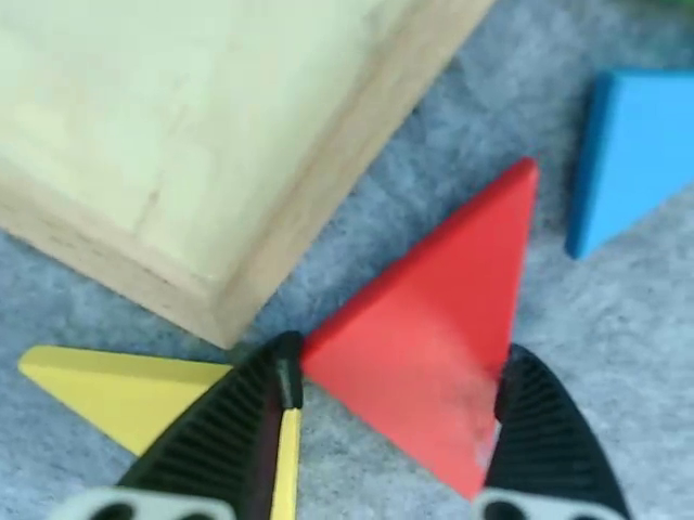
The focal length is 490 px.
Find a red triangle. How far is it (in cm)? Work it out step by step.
Location: (413, 352)
Edges: (349, 301), (509, 330)
Span in the image = sqrt((509 - 349)^2 + (330 - 301)^2) = 163 px
True span: about 3.4 cm
Distance = focal length * true span / span in the image = 490 * 3.4 / 163 = 10.2 cm
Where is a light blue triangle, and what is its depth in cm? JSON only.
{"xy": [637, 157], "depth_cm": 8.3}
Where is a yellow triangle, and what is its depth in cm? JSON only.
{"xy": [131, 395], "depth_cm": 11.8}
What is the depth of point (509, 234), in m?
0.089
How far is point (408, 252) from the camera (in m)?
0.101
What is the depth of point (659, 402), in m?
0.119
